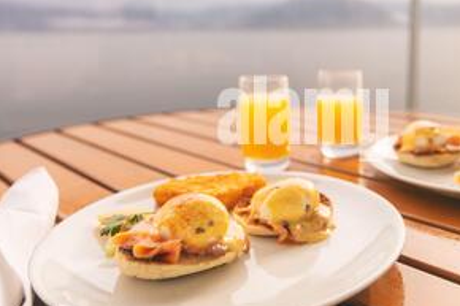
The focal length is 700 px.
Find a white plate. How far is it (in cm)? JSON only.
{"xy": [221, 287], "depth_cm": 47.2}
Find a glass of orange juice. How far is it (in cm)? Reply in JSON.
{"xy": [264, 121], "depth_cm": 79.8}
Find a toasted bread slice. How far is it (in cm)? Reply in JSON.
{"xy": [183, 262], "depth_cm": 47.4}
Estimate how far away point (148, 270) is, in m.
0.47
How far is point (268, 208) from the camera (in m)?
0.54
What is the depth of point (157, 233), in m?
0.49
